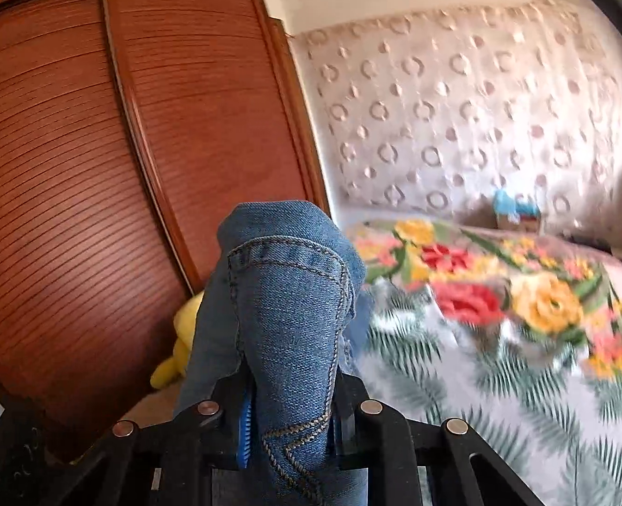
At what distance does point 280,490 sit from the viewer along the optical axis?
0.210 feet

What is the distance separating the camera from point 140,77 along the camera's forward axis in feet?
1.88

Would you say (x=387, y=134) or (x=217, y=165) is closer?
(x=217, y=165)

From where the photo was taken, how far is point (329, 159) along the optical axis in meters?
2.09

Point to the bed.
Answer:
(522, 405)

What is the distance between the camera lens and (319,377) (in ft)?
0.26

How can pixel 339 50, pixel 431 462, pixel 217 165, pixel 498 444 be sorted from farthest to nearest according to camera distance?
pixel 339 50, pixel 217 165, pixel 498 444, pixel 431 462

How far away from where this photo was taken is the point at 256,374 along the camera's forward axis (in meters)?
0.08

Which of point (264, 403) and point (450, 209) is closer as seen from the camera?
point (264, 403)

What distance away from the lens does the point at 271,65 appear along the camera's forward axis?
99.2 centimetres

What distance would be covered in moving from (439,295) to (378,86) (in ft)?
4.83

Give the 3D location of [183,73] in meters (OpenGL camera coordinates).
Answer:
(-0.373, 0.568, -0.681)

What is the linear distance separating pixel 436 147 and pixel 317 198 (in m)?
0.98

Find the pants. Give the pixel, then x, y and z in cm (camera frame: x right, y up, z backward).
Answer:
[291,298], at (-0.6, -1.4, -8.7)

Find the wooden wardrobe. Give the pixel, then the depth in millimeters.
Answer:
(59, 196), 455 millimeters

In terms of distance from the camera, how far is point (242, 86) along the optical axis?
88.1 cm

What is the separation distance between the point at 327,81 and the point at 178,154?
1526 millimetres

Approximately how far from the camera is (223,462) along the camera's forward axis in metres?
0.06

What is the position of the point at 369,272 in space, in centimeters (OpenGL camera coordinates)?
(21.5, -7.0, -101.3)

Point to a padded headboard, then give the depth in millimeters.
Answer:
(452, 104), 1439 millimeters

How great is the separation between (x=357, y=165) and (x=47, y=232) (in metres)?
1.92
